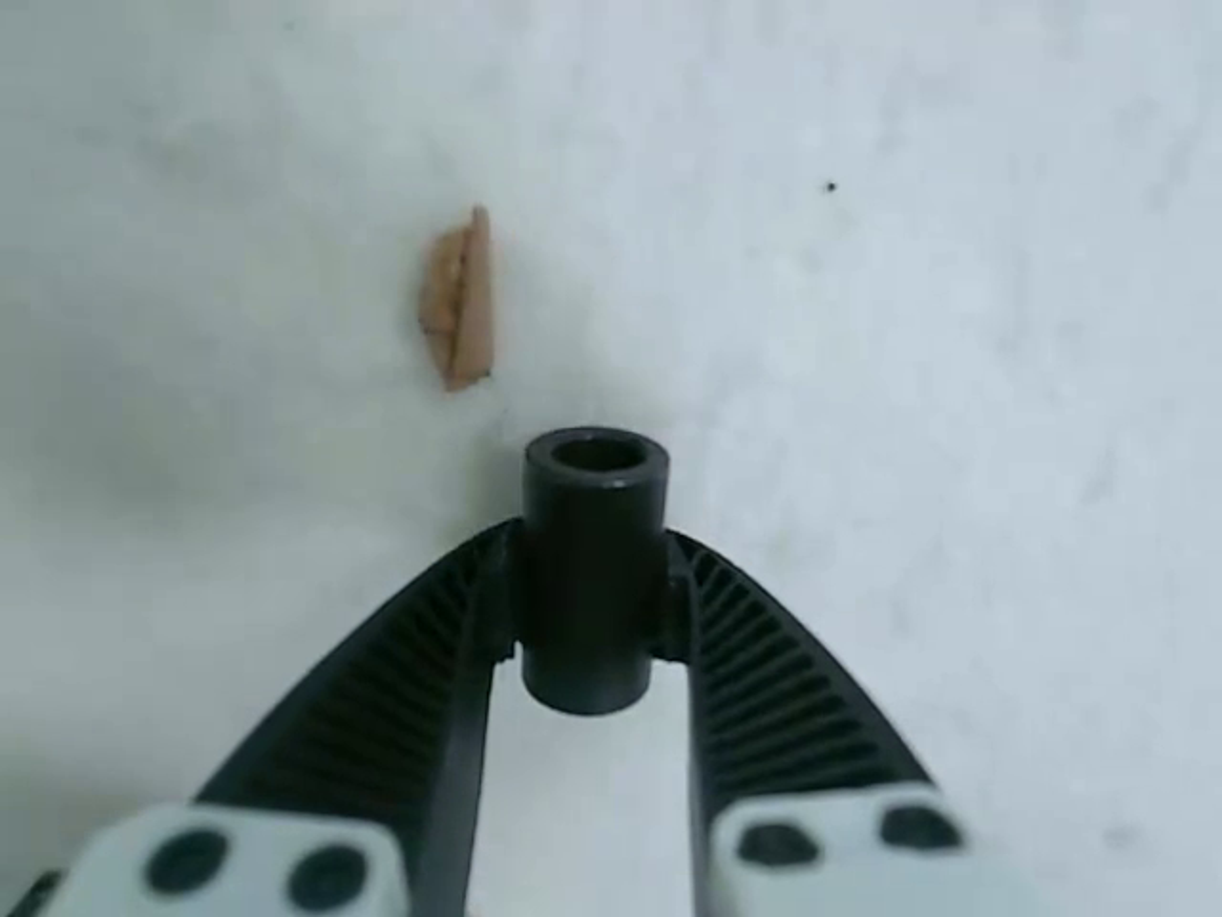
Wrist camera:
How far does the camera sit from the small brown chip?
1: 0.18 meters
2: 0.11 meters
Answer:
2: 0.11 meters
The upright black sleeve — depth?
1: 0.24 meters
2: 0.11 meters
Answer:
2: 0.11 meters
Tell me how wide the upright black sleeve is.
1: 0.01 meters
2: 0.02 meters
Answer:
2: 0.02 meters
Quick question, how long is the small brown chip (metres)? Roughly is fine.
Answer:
0.02 meters
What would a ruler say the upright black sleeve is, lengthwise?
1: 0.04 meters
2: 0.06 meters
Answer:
1: 0.04 meters
